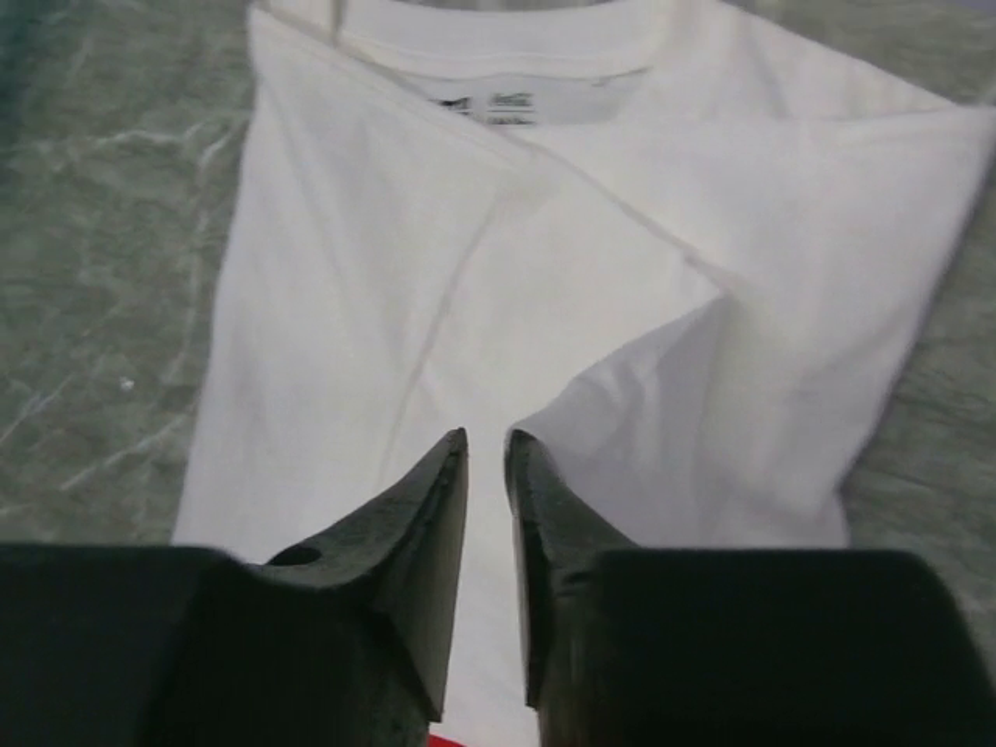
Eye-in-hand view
Before grasping the white cloth at <438, 271>, should you move the gripper right?
Answer:
No.
what's the forward distance to the white cloth at <438, 271> from the fingertips along the tool axis
Give it in cm.
Answer:
11.7 centimeters.
